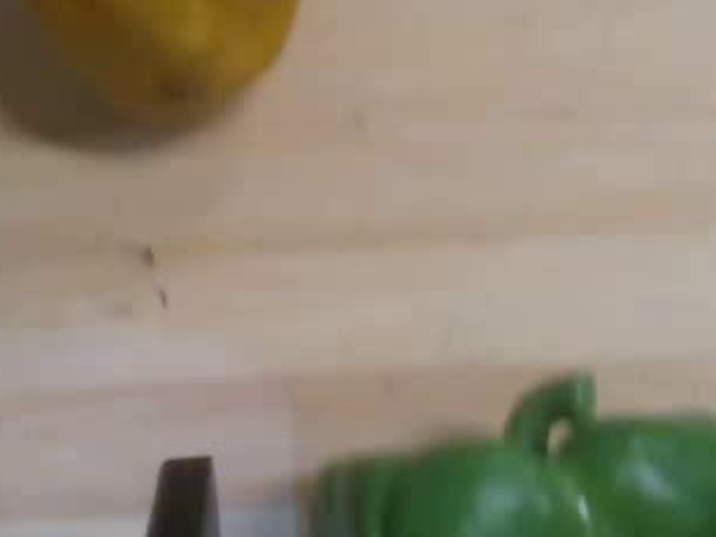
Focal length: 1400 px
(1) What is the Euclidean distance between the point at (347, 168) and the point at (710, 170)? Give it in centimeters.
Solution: About 7.2 cm
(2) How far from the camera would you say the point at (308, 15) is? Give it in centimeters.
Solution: About 28.4 cm
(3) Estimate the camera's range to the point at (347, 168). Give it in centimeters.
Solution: About 27.8 cm
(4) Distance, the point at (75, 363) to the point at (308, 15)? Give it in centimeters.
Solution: About 8.5 cm
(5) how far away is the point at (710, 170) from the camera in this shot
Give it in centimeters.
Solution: About 28.4 cm
